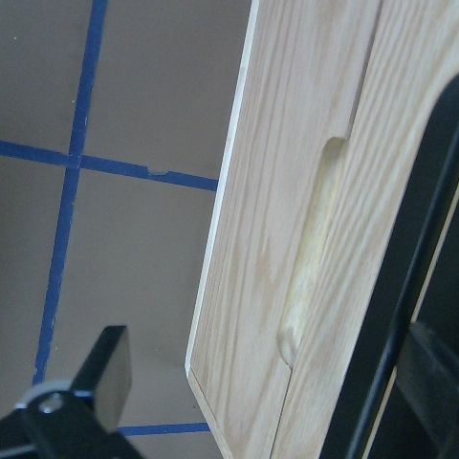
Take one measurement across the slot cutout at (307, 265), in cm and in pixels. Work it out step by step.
Actual span ≈ 12.1 cm
Endpoints: (284, 358), (339, 138)
Apparent span = √((339 − 284)² + (358 − 138)²) = 227 px
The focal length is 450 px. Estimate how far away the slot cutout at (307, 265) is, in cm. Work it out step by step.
Depth = focal length × actual span / apparent span = 450 × 12.1 / 227 = 24.0 cm
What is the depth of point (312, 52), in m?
0.247
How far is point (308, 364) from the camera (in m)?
0.221
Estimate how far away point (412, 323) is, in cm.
13.9
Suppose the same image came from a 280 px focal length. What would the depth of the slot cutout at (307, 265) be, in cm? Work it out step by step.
Depth = focal length × actual span / apparent span = 280 × 12.1 / 227 = 14.9 cm
